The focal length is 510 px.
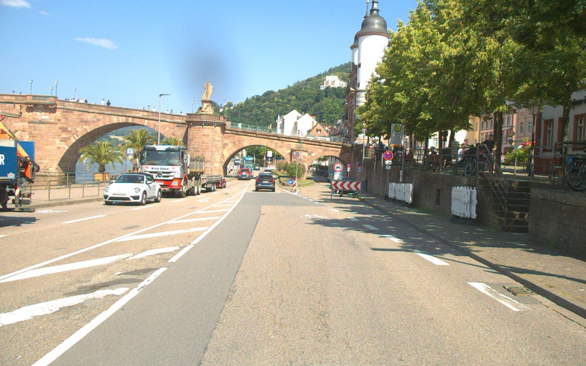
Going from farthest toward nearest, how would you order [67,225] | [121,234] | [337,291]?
[67,225]
[121,234]
[337,291]

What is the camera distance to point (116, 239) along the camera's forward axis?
1131 centimetres

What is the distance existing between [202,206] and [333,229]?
372 inches

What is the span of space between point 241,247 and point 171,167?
70.5 feet

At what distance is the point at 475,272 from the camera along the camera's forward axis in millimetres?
7921

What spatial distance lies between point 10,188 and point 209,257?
836 centimetres

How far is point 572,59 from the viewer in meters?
17.9

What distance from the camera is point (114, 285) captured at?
272 inches

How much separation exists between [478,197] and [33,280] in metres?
12.1

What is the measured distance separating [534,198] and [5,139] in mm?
13592

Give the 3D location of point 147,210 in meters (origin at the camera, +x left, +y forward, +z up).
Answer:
(5.51, 19.23, -1.01)

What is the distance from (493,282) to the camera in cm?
723

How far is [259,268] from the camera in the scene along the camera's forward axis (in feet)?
26.8

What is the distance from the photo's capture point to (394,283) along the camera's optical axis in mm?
7092

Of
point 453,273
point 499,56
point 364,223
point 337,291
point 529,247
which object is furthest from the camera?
point 499,56

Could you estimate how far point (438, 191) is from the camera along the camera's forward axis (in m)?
21.2

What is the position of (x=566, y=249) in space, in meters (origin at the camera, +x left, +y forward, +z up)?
(-5.23, 9.61, -1.22)

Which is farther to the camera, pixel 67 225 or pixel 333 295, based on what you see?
pixel 67 225

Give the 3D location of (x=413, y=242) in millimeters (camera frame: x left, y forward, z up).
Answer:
(-2700, 11358, -1281)

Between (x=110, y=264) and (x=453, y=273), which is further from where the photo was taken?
(x=110, y=264)

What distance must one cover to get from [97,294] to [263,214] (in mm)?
12302

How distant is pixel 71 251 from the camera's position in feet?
31.0

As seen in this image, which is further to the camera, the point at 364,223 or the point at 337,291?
the point at 364,223
